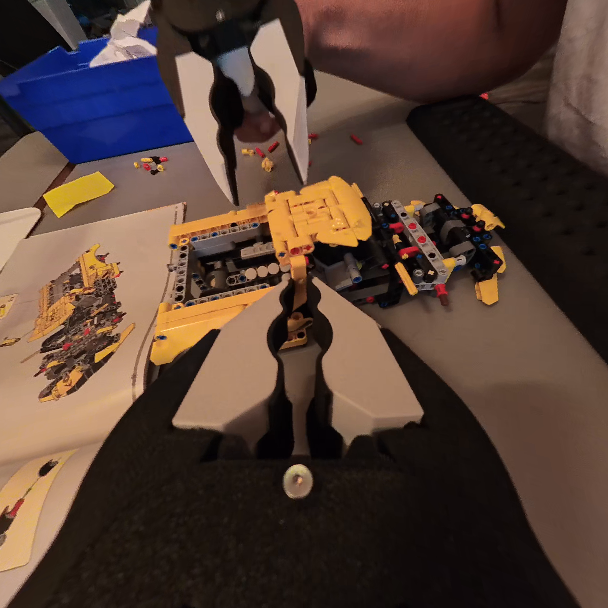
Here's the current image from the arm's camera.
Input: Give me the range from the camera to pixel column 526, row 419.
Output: About 14.4 cm.
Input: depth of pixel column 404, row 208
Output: About 20.6 cm.
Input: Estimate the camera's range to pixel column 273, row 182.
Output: About 31.0 cm.
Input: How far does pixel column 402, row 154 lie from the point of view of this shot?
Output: About 30.9 cm.
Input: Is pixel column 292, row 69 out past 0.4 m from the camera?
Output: No.
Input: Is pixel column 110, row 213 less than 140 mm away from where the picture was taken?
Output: No.
